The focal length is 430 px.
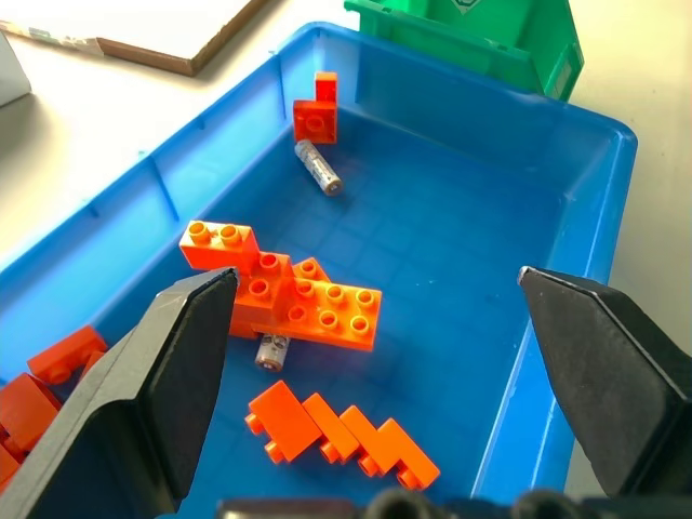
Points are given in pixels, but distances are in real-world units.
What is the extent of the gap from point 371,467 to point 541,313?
0.368ft

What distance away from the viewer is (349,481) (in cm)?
17.7

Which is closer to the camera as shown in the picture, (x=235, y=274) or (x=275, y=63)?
(x=235, y=274)

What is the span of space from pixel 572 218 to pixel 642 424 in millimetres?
215

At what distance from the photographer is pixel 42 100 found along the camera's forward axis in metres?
0.31

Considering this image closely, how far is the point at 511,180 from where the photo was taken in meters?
0.28

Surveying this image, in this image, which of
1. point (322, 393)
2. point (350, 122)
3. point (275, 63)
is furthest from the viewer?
point (350, 122)

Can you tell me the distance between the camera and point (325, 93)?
27.4 centimetres

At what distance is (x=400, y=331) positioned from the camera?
0.22m

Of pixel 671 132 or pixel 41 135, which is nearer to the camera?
pixel 41 135

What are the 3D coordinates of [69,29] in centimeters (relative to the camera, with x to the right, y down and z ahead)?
(-21.5, -18.3, 33.1)

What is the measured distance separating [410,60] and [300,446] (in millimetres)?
237

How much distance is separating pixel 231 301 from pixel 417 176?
20.9cm

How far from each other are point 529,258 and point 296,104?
172 millimetres

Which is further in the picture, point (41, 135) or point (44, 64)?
point (44, 64)

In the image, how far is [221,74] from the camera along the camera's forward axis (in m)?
0.34

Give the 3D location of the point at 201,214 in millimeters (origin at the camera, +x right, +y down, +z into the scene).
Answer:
(-83, -28, 247)

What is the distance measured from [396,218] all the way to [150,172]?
0.14m

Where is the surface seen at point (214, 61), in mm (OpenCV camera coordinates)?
(-107, -165, 348)

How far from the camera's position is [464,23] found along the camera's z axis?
0.35 metres

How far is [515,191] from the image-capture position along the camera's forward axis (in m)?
0.28

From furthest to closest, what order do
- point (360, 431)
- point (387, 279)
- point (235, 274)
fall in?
point (387, 279), point (360, 431), point (235, 274)

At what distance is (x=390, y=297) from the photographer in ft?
0.75
